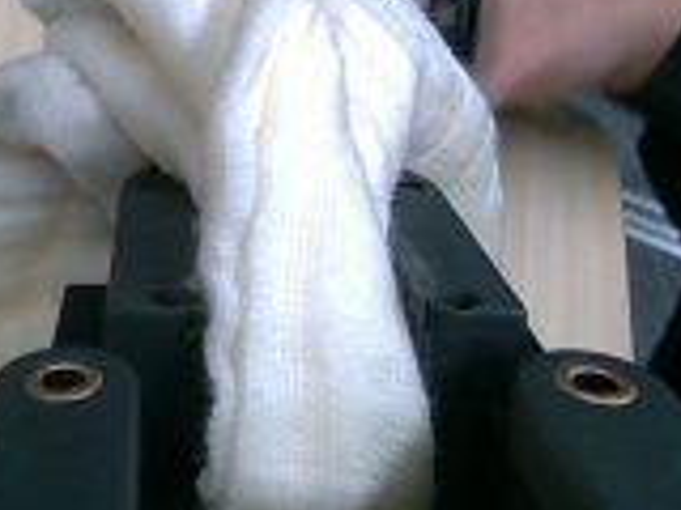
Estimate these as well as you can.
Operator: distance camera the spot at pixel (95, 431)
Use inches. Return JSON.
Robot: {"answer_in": 2.6}
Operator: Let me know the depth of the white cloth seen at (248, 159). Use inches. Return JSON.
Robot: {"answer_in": 3.4}
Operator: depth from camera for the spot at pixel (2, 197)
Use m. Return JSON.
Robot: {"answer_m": 0.122}
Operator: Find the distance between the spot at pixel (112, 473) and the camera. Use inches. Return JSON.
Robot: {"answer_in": 2.4}
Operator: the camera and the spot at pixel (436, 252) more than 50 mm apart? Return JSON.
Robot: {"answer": true}
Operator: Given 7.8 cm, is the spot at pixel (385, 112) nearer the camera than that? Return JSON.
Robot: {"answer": false}
